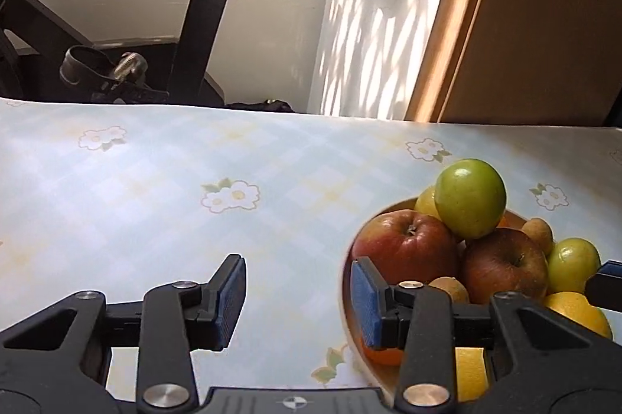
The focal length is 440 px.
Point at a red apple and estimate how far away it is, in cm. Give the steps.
Pixel: (407, 245)
Edge pixels: (351, 249), (455, 244)
Apparent span = sqrt((455 - 351)^2 + (249 - 244)^2) = 104 px
True span ≈ 6.3 cm
Depth = focal length * true span / apparent span = 440 * 6.3 / 104 = 26.7 cm
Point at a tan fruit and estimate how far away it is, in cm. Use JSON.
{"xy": [539, 232], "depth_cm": 26.6}
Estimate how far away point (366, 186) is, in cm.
36.6
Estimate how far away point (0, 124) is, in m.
0.365
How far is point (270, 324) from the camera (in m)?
0.256
